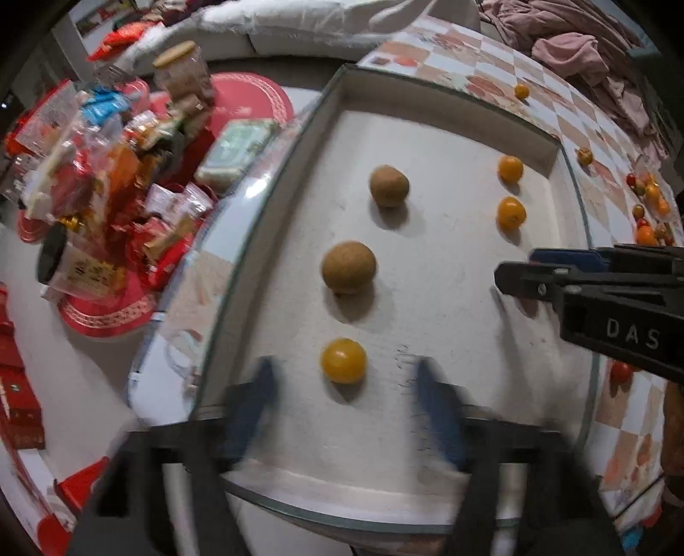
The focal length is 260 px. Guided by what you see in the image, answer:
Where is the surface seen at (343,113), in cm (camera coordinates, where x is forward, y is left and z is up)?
(18.2, 0.1, 14.8)

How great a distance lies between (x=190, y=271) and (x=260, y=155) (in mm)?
103

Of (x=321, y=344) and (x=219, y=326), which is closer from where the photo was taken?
(x=219, y=326)

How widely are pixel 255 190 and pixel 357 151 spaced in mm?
76

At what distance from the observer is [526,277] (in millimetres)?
108

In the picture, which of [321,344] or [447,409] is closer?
[447,409]

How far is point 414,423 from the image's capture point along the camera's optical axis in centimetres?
12.0

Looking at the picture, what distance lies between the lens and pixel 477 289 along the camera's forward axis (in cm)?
14.0

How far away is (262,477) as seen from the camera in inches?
4.03

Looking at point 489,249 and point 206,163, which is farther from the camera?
point 206,163

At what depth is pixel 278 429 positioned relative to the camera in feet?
0.389

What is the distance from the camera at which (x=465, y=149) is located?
174 mm

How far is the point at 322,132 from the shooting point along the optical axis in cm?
16.6

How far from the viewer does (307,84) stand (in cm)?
95.4

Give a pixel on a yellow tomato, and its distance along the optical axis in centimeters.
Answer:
(344, 360), 11.1 centimeters

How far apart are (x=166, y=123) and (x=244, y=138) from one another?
0.181 m

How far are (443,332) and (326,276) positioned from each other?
6.8 cm

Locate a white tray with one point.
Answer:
(449, 141)

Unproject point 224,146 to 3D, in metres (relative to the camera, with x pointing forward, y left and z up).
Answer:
(0.343, 0.192, 0.233)
